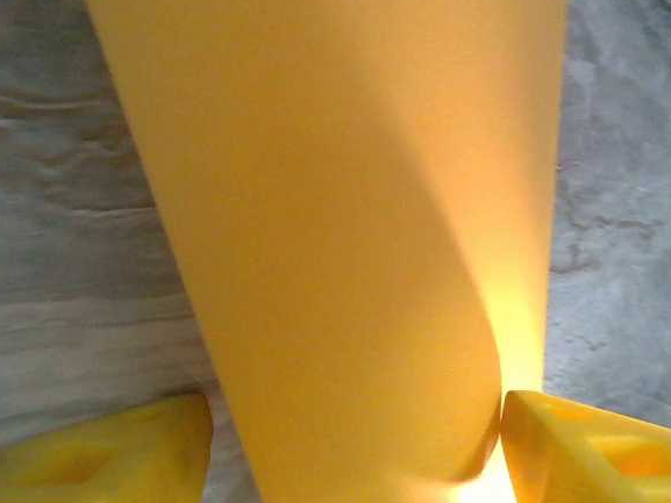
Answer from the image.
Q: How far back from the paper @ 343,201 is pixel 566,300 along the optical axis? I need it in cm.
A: 6.8
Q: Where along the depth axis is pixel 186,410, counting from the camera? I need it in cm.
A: 8.3
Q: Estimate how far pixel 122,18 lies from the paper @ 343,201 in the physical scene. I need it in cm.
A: 4.7
